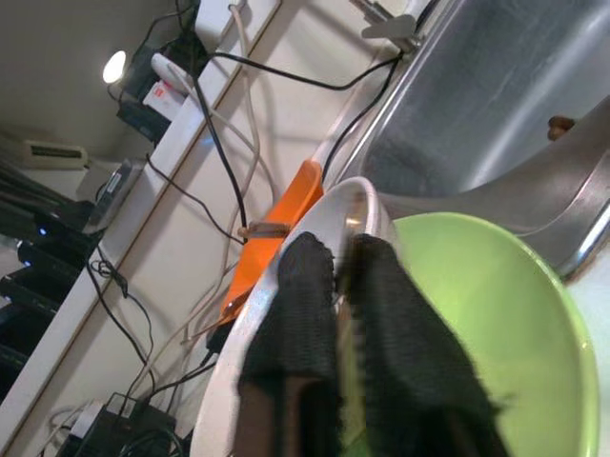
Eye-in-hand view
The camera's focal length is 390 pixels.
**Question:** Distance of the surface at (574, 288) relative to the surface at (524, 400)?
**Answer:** 4.5 centimeters

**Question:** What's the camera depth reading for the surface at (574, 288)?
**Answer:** 14.0 centimeters

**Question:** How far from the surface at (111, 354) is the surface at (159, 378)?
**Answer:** 8.5 centimeters

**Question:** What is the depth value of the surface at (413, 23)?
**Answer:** 51.8 centimeters

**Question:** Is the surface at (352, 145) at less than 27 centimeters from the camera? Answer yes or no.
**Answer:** no

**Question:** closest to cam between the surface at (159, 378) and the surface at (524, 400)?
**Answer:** the surface at (524, 400)

